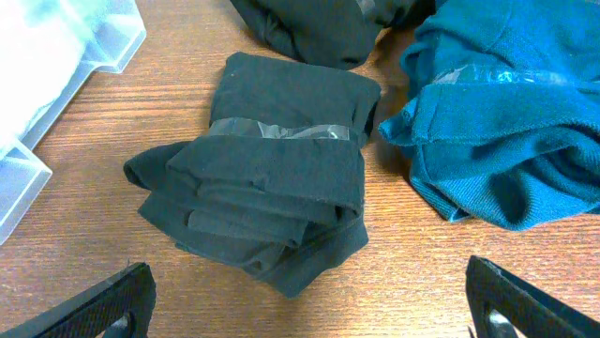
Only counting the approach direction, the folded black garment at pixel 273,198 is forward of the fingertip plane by 0.069 m.
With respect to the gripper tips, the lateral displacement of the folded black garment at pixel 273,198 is 0.013 m left.
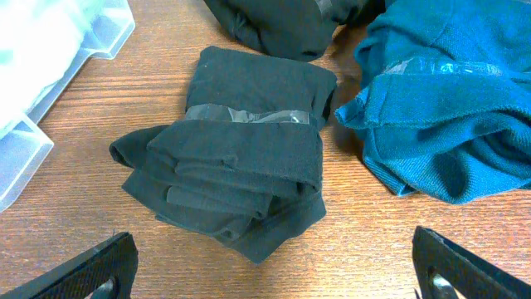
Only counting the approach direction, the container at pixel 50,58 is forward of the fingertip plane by 0.160 m.
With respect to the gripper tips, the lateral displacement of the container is 0.178 m left.
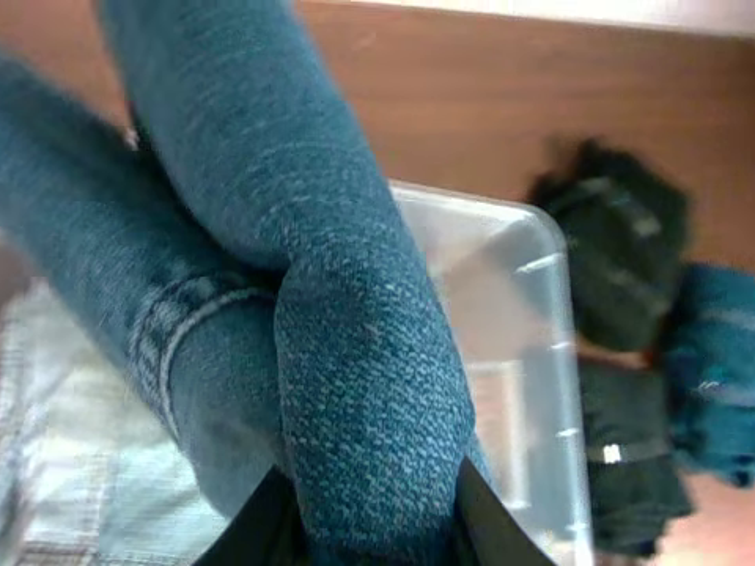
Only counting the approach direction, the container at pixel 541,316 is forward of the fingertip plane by 0.206 m.
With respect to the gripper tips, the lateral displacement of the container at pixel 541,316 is 0.102 m right.
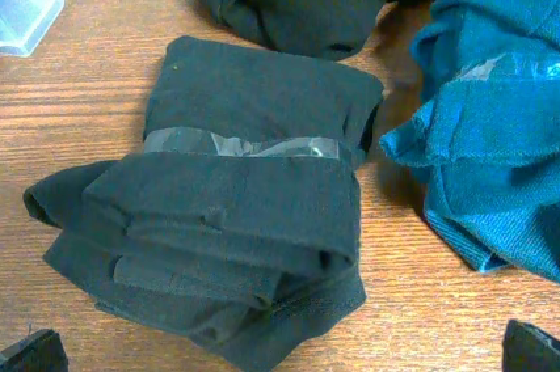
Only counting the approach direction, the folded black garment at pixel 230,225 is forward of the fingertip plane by 0.068 m.
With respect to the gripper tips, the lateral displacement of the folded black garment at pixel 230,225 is 0.014 m left.
